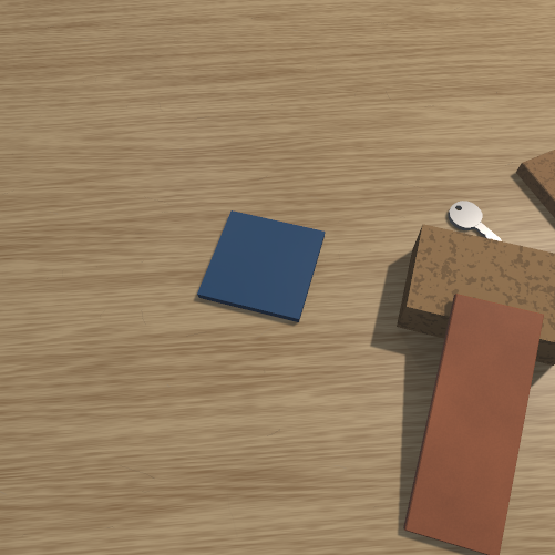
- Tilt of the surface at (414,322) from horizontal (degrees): 90
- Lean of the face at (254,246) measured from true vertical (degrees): 90
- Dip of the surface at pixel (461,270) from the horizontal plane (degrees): 0
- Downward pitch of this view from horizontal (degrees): 61
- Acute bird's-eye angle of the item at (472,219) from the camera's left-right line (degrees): 34
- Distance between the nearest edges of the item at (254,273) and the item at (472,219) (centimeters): 7.8
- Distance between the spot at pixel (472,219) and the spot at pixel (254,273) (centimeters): 13.6
